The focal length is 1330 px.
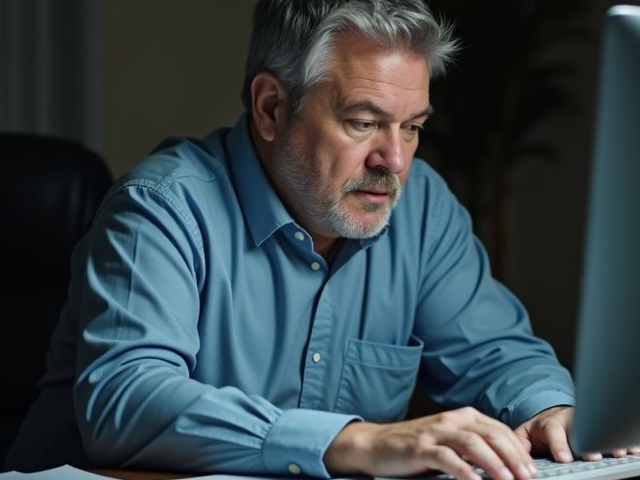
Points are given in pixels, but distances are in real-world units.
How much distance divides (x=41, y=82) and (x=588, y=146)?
200 centimetres

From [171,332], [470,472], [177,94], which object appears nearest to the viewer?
[470,472]

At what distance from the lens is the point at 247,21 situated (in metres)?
4.44

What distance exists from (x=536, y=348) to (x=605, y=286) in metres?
0.95

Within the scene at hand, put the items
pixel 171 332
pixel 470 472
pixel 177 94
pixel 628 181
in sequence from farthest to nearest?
pixel 177 94 → pixel 171 332 → pixel 470 472 → pixel 628 181

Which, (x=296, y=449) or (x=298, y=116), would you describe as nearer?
(x=296, y=449)

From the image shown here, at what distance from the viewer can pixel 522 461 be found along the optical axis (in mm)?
1326

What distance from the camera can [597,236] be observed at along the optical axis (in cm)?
102

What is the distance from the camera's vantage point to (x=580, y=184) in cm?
476

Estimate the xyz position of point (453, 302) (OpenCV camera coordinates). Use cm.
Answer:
(20, 10, 201)

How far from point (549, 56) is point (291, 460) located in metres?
3.65

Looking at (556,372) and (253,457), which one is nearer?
(253,457)

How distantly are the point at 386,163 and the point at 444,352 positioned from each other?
1.08ft

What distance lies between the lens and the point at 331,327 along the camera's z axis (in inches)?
74.8

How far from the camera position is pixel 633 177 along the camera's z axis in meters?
1.03

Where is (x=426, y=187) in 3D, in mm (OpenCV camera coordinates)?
(168, -83, 2088)

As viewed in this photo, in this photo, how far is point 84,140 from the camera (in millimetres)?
3880

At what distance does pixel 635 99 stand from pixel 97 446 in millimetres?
774

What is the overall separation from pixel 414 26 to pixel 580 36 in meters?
3.01

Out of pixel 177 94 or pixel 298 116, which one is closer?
pixel 298 116

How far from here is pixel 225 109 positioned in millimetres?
4444

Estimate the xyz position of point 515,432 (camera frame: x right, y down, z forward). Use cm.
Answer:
(24, 24, 165)

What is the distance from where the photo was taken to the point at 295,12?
1.85 m
